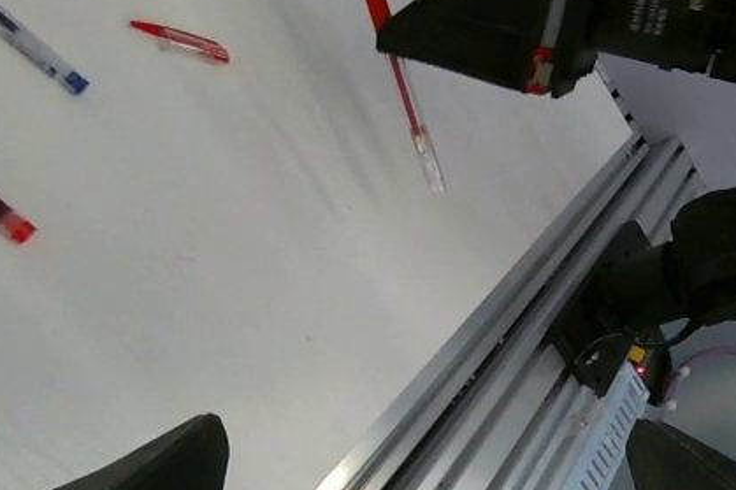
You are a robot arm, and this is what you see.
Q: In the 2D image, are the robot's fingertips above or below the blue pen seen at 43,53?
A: below
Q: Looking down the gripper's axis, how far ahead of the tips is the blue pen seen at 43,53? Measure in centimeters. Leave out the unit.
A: 21.6
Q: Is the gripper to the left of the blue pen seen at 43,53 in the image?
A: no
